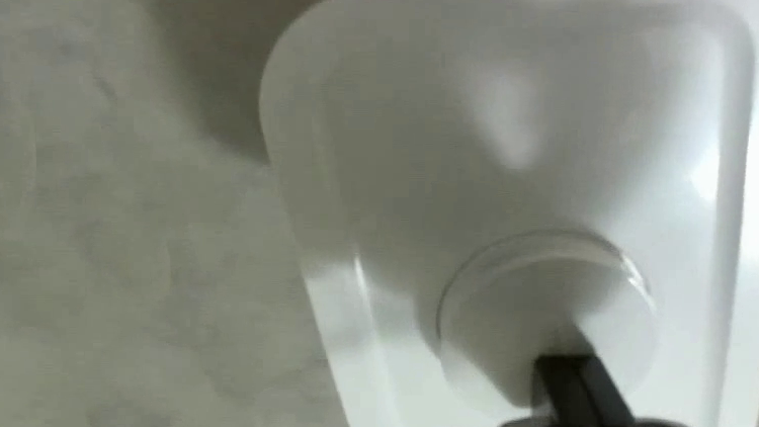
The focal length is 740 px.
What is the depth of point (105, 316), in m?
0.380
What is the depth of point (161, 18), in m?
0.290
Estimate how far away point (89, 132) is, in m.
0.319
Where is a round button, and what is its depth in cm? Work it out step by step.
Position in the image: (546, 296)
Edge pixels: (439, 336), (650, 298)
Size in pixels = √((650 − 439)² + (336 − 298)²) = 214 px
Real size ≈ 4.8 cm
Distance = focal length × real size ÷ size in pixels = 740 × 4.8 ÷ 214 = 16.6 cm
